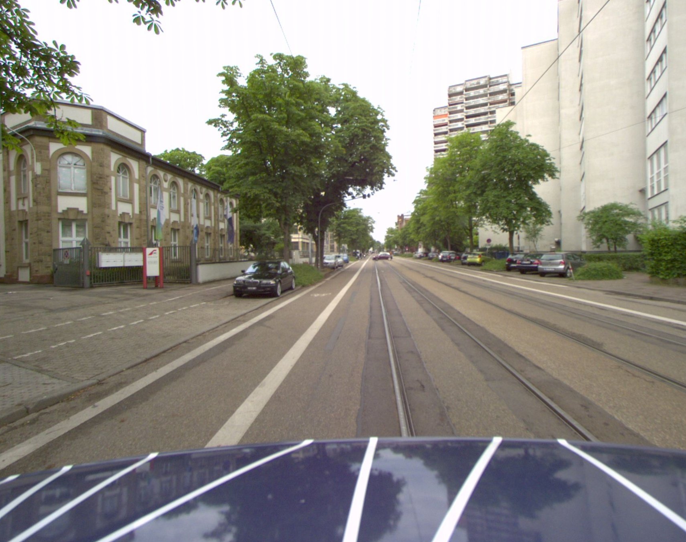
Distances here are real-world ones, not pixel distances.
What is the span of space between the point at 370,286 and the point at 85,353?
12450 millimetres

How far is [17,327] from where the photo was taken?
9.47 m

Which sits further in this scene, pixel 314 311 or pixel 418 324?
pixel 314 311

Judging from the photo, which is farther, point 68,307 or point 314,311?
point 68,307

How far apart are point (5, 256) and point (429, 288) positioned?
23438 mm

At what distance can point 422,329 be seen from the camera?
767 centimetres

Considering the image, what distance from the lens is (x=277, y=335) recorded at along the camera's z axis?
26.7 feet

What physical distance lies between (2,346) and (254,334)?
461 centimetres

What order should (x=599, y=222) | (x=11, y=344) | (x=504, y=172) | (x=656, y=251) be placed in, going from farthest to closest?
(x=504, y=172) → (x=599, y=222) → (x=656, y=251) → (x=11, y=344)

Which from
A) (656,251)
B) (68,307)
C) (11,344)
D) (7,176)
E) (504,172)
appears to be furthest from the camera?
(504,172)

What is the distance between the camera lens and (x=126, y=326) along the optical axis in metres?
9.55

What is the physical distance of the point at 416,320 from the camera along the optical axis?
8769mm

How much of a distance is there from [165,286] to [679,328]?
63.7 ft

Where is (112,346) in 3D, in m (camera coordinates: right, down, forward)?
(-4.36, 1.45, 7.58)

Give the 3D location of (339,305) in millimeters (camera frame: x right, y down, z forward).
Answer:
(-15, 1100, 11818)

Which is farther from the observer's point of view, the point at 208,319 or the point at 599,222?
the point at 599,222

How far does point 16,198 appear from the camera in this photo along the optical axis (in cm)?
2129

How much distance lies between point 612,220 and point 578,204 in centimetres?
1006

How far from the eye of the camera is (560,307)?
33.0ft

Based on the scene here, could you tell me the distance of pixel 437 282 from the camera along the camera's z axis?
61.2ft

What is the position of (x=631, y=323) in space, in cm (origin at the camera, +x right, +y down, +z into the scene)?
(639, 116, 758)

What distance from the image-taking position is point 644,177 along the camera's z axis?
25629mm

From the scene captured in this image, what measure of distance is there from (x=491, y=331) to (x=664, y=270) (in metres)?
11.4
